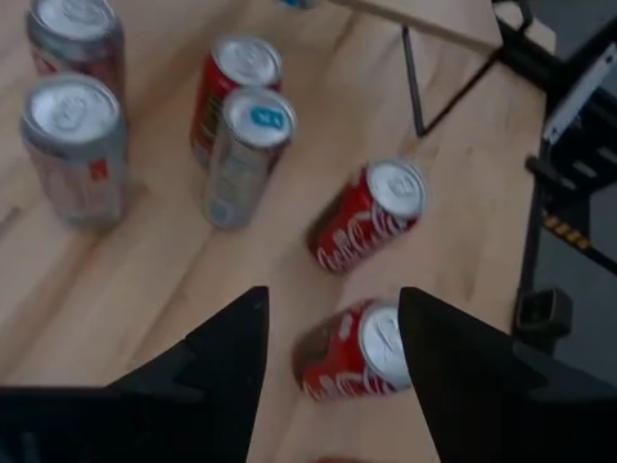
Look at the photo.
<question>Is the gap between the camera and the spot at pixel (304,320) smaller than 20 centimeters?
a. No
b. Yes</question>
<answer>a</answer>
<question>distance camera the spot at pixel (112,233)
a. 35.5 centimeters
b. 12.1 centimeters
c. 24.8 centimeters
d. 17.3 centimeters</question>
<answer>a</answer>
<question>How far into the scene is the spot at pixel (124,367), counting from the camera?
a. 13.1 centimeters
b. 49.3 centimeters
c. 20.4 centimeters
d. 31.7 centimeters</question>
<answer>d</answer>
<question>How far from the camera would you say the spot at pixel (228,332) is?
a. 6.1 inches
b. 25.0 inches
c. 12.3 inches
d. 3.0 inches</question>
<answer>d</answer>
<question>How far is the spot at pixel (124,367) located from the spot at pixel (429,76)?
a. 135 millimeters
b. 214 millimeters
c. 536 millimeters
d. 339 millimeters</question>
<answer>c</answer>
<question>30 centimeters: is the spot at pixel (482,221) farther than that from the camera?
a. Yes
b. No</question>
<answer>a</answer>
